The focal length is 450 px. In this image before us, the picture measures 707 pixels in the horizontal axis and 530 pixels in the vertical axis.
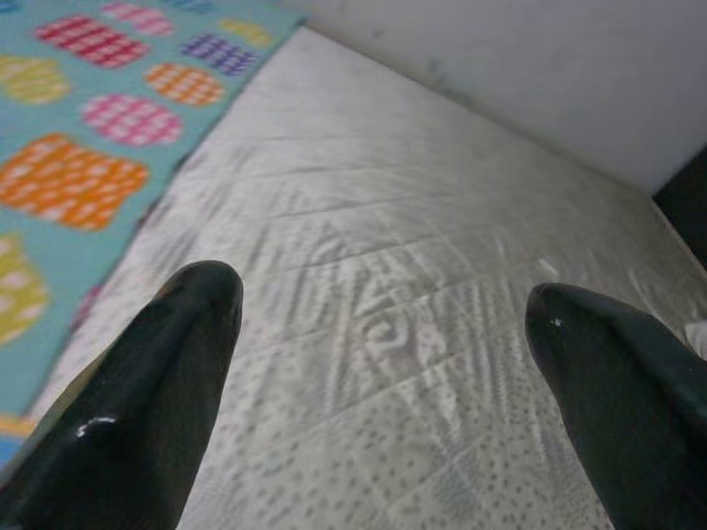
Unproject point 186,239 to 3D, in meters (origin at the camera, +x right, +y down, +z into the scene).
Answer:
(-0.201, -0.031, 0.525)

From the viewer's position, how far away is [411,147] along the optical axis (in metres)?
0.95

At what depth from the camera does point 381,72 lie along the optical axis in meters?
1.20

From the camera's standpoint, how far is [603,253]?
1.00m

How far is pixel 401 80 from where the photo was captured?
48.22 inches

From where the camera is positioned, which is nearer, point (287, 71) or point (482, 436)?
point (482, 436)

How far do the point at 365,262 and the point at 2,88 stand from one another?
513 mm

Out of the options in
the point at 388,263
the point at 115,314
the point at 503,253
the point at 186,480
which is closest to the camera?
the point at 186,480

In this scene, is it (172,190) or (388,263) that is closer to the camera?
(172,190)

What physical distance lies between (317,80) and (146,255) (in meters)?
0.66

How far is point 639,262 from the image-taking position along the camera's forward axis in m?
1.05

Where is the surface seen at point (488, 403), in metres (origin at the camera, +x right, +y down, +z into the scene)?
(0.160, 0.167, 0.544)

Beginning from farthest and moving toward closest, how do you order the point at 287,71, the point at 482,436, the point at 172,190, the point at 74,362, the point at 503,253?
the point at 287,71 → the point at 503,253 → the point at 172,190 → the point at 482,436 → the point at 74,362

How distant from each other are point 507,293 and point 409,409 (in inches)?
12.67

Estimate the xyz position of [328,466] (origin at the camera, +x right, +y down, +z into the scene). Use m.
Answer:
(-0.026, 0.184, 0.410)

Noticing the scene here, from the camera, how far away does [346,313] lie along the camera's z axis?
0.55 meters

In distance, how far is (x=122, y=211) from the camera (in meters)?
0.51

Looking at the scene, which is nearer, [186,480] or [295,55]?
[186,480]

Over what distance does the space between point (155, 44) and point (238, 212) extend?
0.43 metres

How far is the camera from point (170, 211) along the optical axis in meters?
0.54

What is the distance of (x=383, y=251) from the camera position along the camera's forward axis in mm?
666

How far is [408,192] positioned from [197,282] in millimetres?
752

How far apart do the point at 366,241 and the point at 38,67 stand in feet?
1.69
